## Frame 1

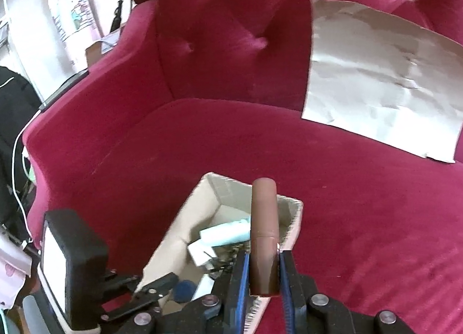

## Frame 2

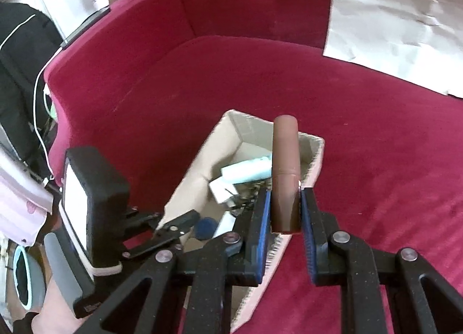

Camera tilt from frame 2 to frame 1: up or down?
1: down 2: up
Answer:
2
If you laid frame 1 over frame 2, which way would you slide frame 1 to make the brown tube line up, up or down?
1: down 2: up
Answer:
2
